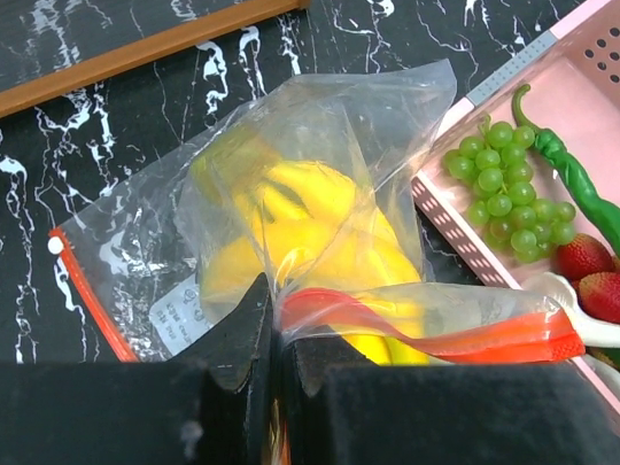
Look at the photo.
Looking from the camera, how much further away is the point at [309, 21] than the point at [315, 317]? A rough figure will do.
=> Approx. 13 inches
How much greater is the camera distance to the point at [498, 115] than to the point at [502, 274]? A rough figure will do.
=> Approx. 3 inches
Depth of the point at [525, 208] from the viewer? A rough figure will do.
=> Approx. 14 inches
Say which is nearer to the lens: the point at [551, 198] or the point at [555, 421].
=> The point at [555, 421]
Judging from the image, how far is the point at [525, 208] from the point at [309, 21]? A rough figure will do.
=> Approx. 10 inches
